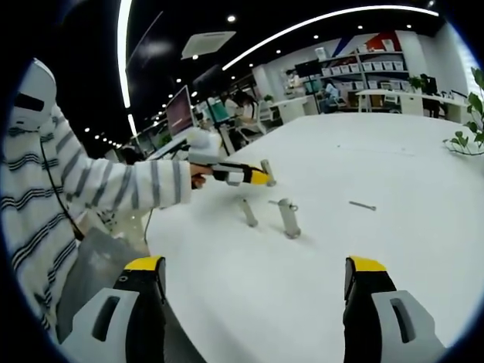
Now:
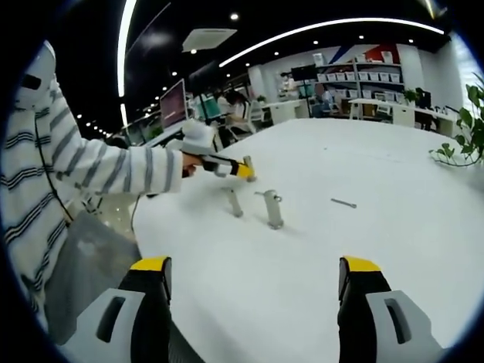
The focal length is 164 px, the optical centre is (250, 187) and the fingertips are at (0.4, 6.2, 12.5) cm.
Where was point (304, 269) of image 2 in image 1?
[323, 281]
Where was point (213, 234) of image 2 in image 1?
[227, 247]
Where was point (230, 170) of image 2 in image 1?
[242, 177]
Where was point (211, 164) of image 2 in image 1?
[222, 172]
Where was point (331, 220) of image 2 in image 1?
[350, 226]
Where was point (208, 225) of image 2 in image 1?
[222, 237]
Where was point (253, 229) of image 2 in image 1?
[269, 239]
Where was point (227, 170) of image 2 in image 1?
[239, 178]
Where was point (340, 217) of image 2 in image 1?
[358, 221]
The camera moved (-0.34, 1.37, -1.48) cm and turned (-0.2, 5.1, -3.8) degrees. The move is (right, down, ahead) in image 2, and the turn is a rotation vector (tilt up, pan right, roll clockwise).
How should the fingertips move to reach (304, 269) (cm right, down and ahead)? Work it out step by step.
In image 1: (323, 281)
Lens distortion: too large to triangulate
Estimated depth ≈ 18.5 cm
Right of the camera ≈ 7.0 cm
Down from the camera ≈ 10.6 cm
Offset = (right, down, depth) − fingertips = (7.0, 10.6, 18.5) − (0.4, 6.2, 12.5) = (6.6, 4.4, 6.0) cm
If I closed now, would that point be between the fingertips? no
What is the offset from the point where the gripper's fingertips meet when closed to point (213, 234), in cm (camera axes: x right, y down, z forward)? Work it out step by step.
In image 1: (227, 247)
Lens distortion: too large to triangulate
Estimated depth ≈ 28.6 cm
Right of the camera ≈ -6.8 cm
Down from the camera ≈ 8.6 cm
Offset = (right, down, depth) − fingertips = (-6.8, 8.6, 28.6) − (0.4, 6.2, 12.5) = (-7.2, 2.4, 16.1) cm
If I closed now, would that point be between the fingertips? no
